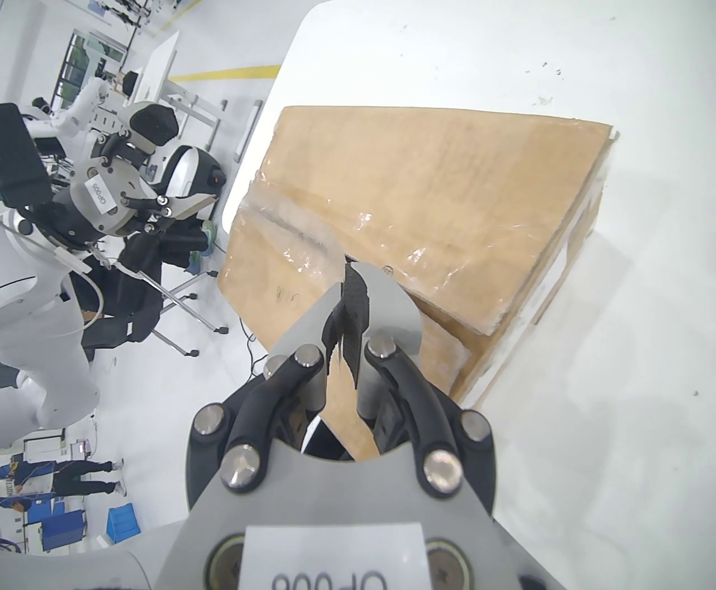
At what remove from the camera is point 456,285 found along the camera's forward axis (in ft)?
0.490

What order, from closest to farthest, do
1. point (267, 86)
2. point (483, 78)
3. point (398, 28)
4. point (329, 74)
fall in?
point (483, 78) → point (398, 28) → point (329, 74) → point (267, 86)

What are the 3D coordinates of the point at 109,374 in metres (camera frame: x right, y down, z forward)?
(-3.117, 1.150, 3.445)

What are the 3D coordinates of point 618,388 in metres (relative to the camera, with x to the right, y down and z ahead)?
(0.236, 0.086, 0.211)

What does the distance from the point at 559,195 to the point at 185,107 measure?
300.0cm

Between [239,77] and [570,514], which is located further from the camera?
[239,77]

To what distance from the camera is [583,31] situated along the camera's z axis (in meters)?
0.248

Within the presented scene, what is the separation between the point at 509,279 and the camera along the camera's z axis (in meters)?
0.131

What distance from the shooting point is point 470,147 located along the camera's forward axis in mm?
159

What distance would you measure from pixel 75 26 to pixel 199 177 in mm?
5576

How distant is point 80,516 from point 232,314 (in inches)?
161.45

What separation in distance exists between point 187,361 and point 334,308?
8.067 feet

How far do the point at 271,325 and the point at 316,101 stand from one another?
1.645 feet

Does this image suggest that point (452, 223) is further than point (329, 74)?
No

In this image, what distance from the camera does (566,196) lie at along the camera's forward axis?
0.122 meters

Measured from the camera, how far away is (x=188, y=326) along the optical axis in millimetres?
2211

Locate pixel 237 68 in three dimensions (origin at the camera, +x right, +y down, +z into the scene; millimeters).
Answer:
(-977, -1994, 2335)

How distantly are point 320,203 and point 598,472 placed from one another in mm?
343

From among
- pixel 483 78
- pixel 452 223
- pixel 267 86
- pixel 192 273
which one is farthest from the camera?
pixel 192 273

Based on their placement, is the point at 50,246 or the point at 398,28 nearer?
the point at 50,246

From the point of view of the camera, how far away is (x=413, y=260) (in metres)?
0.172

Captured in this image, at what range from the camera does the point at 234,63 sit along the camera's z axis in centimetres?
240.0

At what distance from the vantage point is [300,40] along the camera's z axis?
1.995 feet
